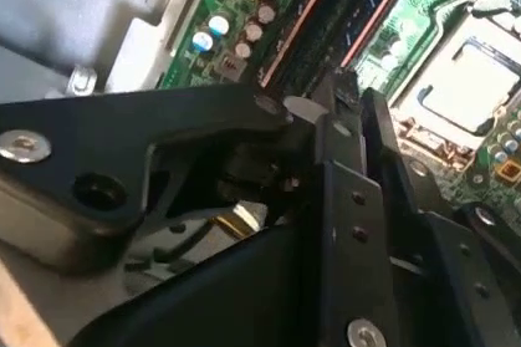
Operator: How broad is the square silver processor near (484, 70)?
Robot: 5.5 cm
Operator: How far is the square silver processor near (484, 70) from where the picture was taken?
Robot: 21.2 cm
